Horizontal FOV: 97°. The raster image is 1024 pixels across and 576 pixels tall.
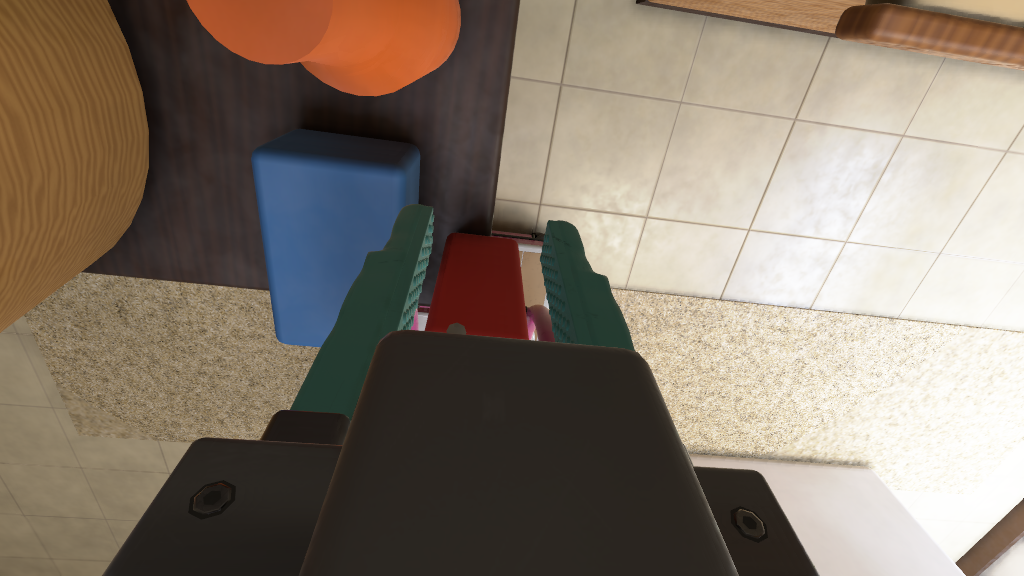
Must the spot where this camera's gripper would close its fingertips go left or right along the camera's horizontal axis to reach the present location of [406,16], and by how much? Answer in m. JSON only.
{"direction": "left", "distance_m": 0.053}

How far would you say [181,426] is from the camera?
1864 millimetres

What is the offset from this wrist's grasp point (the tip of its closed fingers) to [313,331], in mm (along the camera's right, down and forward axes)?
(-209, 68, 326)

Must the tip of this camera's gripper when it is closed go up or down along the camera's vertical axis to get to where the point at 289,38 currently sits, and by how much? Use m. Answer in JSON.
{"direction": "up", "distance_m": 0.077}

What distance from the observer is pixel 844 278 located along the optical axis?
1.637 metres

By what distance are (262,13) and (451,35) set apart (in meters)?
0.237

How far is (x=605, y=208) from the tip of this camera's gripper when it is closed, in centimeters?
136.8

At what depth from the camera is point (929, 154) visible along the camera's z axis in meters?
1.425

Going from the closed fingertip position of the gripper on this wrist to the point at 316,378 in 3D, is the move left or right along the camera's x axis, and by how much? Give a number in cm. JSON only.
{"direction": "left", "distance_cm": 2.8}

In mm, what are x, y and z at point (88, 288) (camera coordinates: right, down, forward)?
(-1448, 2, 1542)

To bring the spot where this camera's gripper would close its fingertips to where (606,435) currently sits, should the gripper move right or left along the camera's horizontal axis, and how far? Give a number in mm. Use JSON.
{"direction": "right", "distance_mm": 17}

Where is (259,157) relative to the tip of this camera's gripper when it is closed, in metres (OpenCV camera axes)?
(-0.217, -0.096, 0.236)

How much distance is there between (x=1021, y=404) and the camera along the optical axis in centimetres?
196.5

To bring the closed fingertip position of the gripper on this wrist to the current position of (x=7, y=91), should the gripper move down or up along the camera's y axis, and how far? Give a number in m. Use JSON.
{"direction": "up", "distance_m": 0.114}

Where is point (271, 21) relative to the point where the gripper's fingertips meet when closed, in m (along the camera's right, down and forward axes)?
(-0.084, -0.082, 0.006)

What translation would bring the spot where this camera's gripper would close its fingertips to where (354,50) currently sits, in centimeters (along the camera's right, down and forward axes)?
(-7.1, -10.0, 6.1)

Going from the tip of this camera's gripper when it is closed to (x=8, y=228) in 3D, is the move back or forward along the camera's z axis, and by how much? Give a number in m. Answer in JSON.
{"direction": "forward", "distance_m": 0.156}

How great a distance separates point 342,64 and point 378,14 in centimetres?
3.6

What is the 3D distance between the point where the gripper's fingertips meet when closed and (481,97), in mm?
369

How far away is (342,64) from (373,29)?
0.030m
